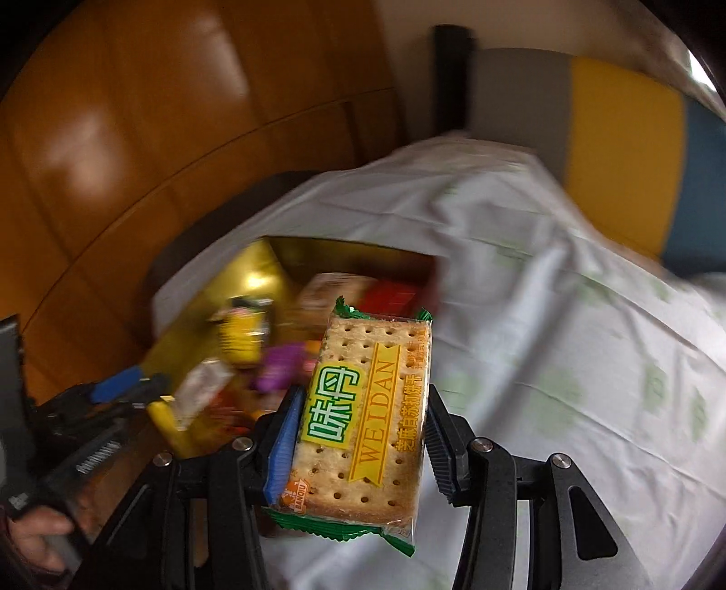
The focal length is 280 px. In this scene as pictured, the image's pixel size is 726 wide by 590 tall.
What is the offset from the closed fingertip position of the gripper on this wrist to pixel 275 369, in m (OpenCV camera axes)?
(-0.073, 0.008, 0.097)

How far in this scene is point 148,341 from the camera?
0.760 m

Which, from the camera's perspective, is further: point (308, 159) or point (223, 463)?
point (308, 159)

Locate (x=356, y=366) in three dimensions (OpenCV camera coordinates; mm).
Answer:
(-2, 20, 112)

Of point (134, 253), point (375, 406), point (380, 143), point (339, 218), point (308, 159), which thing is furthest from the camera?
point (380, 143)

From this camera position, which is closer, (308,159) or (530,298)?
(530,298)

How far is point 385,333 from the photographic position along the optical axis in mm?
122

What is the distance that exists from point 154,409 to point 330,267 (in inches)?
10.56

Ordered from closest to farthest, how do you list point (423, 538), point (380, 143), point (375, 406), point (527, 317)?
1. point (375, 406)
2. point (423, 538)
3. point (527, 317)
4. point (380, 143)

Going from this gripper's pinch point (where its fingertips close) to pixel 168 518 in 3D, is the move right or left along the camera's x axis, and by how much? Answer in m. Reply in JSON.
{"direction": "left", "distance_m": 0.050}

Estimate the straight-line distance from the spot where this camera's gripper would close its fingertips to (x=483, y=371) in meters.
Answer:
0.141

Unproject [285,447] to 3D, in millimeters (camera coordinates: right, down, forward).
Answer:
(-26, 44, 86)

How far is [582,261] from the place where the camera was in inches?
10.47

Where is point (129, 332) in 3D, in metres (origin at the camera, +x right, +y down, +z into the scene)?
(-0.769, 0.050, 0.695)

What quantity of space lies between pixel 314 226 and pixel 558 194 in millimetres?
621

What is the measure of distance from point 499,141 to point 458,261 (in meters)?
0.732

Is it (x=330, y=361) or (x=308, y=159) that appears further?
(x=308, y=159)

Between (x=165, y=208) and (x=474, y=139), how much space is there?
1040 millimetres

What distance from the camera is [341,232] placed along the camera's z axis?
0.425 metres

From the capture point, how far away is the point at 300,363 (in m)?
0.229

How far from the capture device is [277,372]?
0.735 ft

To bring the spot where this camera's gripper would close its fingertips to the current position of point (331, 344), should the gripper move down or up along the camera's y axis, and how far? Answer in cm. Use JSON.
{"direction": "up", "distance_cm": 2.5}

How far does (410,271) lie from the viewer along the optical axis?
0.287 m

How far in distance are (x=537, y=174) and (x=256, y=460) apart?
2.490ft

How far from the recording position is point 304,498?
0.265 feet

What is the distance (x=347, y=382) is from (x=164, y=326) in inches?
17.29

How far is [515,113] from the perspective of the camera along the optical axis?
60.3cm
